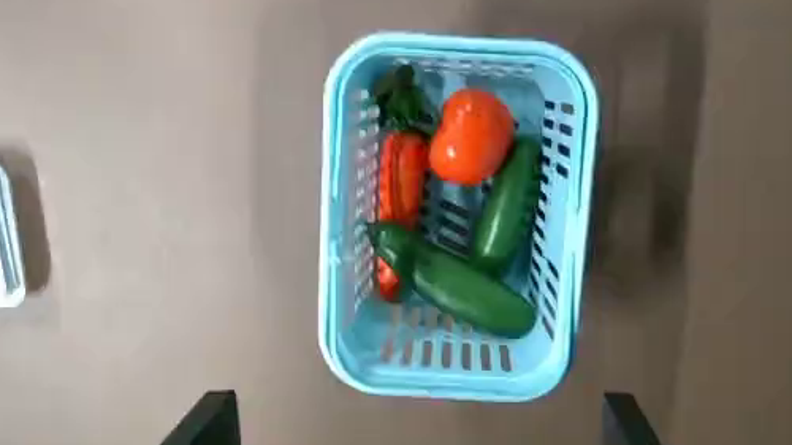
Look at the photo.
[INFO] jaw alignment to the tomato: right by 1.8 centimeters; up by 5.2 centimeters
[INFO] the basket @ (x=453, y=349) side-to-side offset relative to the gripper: right by 0.3 centimeters
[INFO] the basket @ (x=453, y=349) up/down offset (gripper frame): down by 13.2 centimeters
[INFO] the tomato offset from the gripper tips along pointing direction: 37.1 centimeters
